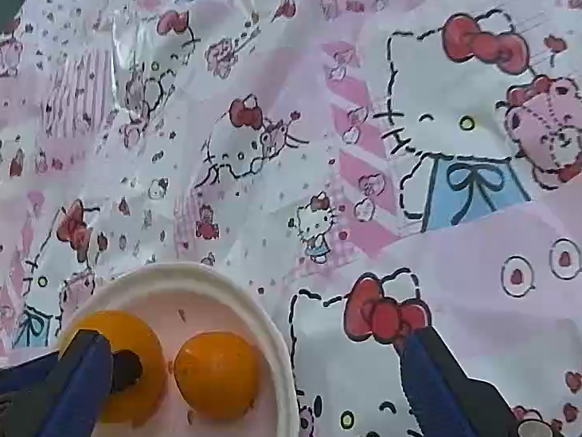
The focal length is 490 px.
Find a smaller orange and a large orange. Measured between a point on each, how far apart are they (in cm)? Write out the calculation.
Smaller orange: at (216, 368), depth: about 22.5 cm
Large orange: at (131, 339), depth: about 24.1 cm
Difference across the image: about 4.6 cm
Depth difference = 24.1 - 22.5 = 1.6 cm
Total distance = sqrt(difference across the image^2 + depth difference^2) = sqrt(4.6^2 + 1.6^2) = 4.9 cm
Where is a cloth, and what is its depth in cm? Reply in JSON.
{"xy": [556, 37], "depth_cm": 20.9}
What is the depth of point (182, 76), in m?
0.386
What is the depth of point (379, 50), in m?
0.290
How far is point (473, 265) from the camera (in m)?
0.194
